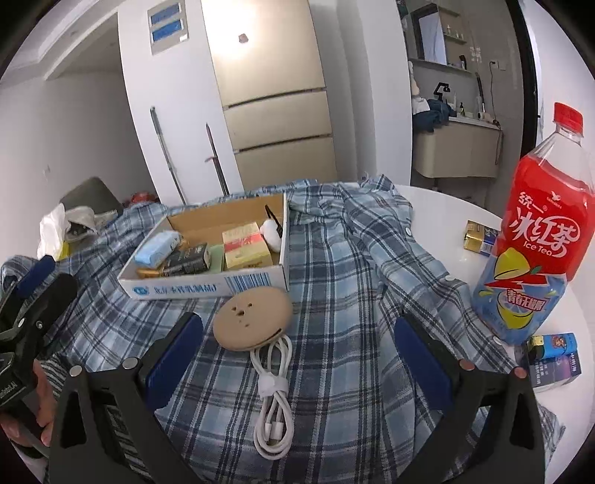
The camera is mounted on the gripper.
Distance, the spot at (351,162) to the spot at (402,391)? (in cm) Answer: 174.7 centimeters
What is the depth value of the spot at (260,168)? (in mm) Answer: 1151 millimeters
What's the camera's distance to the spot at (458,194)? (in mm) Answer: 1737 millimeters
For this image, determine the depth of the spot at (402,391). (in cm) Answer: 12.4 centimeters
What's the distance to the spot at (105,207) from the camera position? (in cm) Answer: 83.1 centimeters
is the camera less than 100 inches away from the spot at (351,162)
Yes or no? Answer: yes
